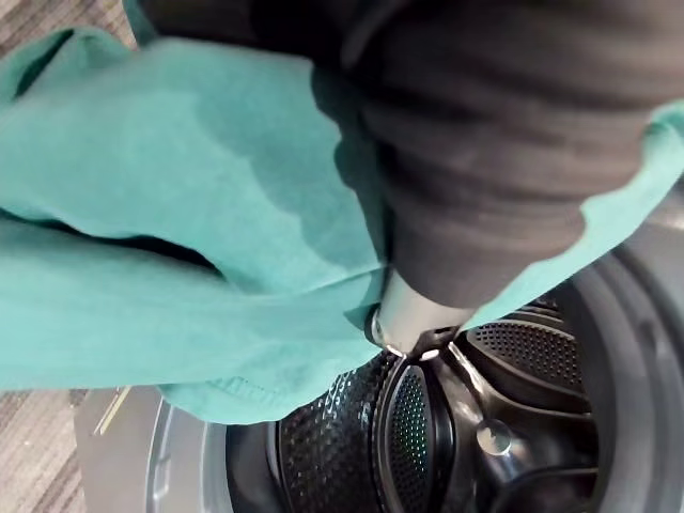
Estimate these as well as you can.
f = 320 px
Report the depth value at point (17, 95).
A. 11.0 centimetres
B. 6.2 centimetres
B
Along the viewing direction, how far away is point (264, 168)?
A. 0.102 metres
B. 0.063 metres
B
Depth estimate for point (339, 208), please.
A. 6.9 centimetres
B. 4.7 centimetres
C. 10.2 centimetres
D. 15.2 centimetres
A
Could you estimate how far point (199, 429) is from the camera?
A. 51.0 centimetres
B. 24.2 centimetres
B
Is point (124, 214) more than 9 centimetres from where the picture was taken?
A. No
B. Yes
A
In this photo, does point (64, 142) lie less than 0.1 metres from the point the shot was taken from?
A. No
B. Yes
B
